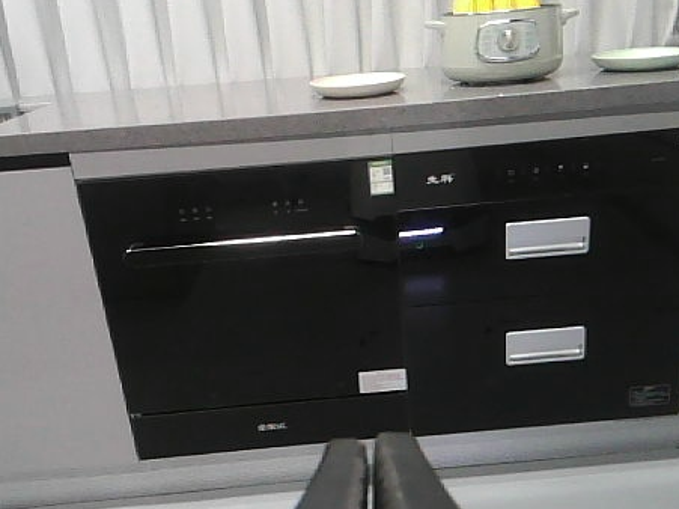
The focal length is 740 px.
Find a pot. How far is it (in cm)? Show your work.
Pixel: (499, 45)
Endpoints: (441, 51), (562, 38)
Size in pixels = sqrt((562 - 441)^2 + (51 - 38)^2) = 122 px
Actual size ≈ 23.3 cm
Depth = focal length * actual size / size in pixels = 740 * 23.3 / 122 = 141.3 cm
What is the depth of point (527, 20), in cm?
138.3
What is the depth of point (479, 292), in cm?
148.4
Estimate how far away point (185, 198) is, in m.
1.382
